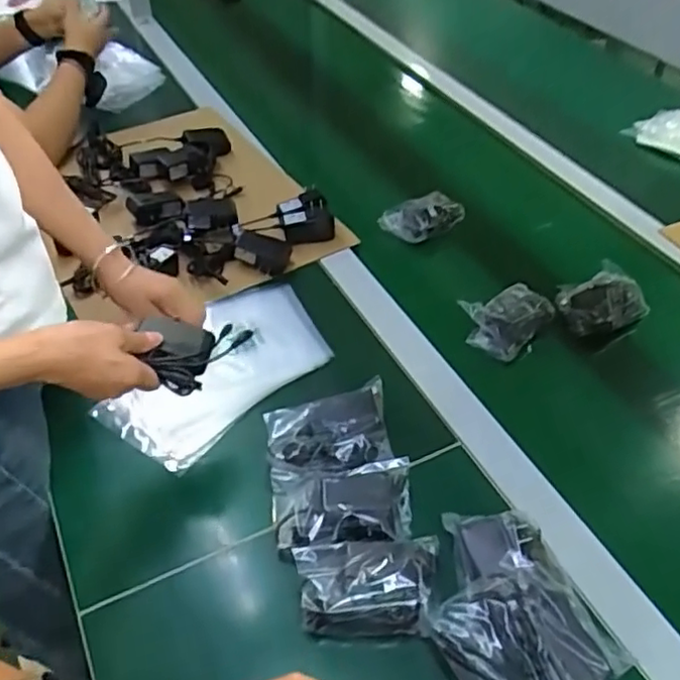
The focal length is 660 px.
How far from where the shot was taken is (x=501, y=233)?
99.8 centimetres

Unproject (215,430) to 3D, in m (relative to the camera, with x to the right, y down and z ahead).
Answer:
(-0.136, 0.099, 0.718)

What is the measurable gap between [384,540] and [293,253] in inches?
17.42

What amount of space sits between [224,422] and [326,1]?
4.153ft

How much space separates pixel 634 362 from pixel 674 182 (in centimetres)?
32.6

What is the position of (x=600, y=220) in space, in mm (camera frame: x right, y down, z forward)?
(386, -177, 970)

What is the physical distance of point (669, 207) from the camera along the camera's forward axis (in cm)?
111.1

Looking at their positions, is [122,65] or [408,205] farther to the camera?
[122,65]

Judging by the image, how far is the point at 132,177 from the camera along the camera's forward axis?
1040mm

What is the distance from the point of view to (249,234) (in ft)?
2.970

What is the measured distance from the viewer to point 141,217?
0.934m

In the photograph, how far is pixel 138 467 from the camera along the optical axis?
74.3 cm

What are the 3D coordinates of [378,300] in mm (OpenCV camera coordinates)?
(53, -55, 899)

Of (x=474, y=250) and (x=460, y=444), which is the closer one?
(x=460, y=444)

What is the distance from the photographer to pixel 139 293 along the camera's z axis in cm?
72.5

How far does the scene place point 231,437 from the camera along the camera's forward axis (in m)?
0.733

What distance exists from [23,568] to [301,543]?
0.952 ft

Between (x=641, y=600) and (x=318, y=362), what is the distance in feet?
1.334

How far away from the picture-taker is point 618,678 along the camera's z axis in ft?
1.719

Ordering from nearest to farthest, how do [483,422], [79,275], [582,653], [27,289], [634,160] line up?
[582,653] → [27,289] → [483,422] → [79,275] → [634,160]

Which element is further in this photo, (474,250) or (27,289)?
(474,250)

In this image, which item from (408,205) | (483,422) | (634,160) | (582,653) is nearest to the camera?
(582,653)

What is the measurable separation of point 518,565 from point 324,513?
0.175 m
